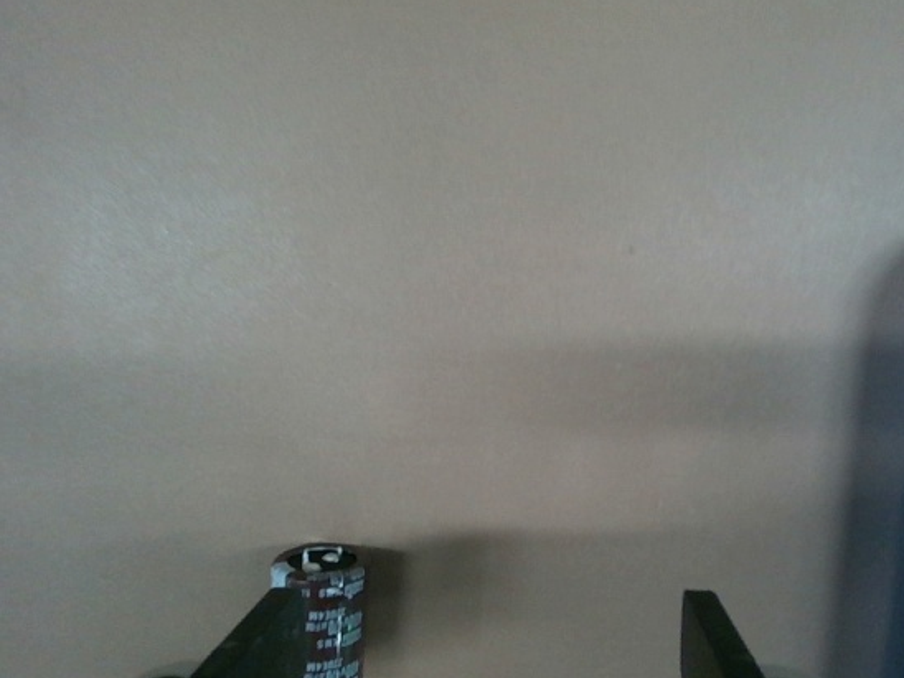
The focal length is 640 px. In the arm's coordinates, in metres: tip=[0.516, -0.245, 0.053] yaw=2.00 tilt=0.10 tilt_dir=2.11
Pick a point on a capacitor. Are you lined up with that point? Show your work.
Capacitor: pixel (327, 573)
Where the gripper would land: (486, 548)
Offset right in the picture ≈ -0.048 m
Offset up in the picture ≈ 0.005 m (as if seen from straight overhead; perspective puts the point's pixel below the landing spot)
Picture right, in the arm's axes = (cos(yaw), sin(yaw)) = (cos(2.00), sin(2.00)) = (-0.416, 0.909)
Picture up, in the arm's axes = (-sin(yaw), cos(yaw)) = (-0.909, -0.416)
Move = offset right * picture right + offset up * picture up = -0.048 * (-0.416, 0.909) + 0.005 * (-0.909, -0.416) = (0.015, -0.046) m
Goal = tip + move = (0.516, -0.245) + (0.015, -0.046) = (0.531, -0.291) m
Length of the move = sqrt(0.015^2 + (-0.046)^2) = 0.048 m
Lined up (within 0.02 m)? 0.048 >= 0.02, so no
